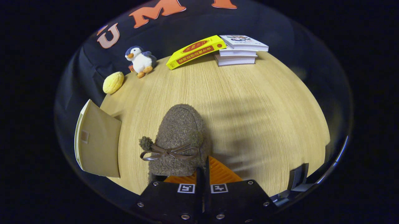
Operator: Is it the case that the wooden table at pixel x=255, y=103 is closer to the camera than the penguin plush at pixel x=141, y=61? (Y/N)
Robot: Y
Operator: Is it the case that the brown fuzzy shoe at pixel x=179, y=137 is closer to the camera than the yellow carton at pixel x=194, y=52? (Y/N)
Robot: Y
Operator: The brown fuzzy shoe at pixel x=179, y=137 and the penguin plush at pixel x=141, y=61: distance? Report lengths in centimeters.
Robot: approx 53.7 cm
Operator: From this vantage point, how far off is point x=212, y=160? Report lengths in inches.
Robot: It's about 5.0 in away.
